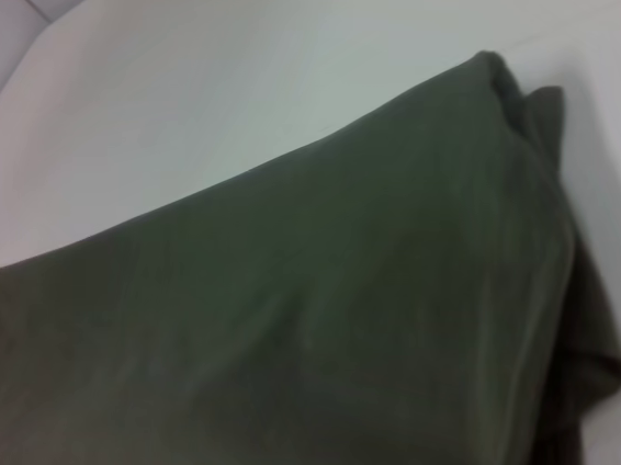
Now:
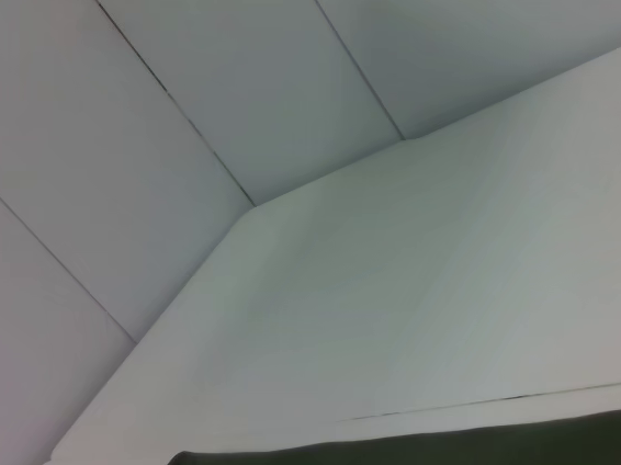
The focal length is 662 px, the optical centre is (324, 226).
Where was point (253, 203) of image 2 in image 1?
[49, 19]
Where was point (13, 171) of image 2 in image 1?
out of view
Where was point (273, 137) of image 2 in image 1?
out of view
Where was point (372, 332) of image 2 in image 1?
[180, 111]
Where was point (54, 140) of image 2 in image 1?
out of view
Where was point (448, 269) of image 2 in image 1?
[254, 31]
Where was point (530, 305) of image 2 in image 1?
[335, 42]
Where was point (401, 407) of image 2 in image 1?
[212, 171]
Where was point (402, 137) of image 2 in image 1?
out of view
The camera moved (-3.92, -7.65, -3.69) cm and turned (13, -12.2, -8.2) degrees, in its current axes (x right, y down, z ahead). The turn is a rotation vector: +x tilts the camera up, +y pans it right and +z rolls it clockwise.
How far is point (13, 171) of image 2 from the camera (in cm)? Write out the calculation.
In image 1: out of view, so can't triangulate
Depth by eye ≈ 98.7 cm
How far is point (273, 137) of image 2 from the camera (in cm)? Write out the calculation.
In image 1: out of view, so can't triangulate
Depth by eye ≈ 116.7 cm
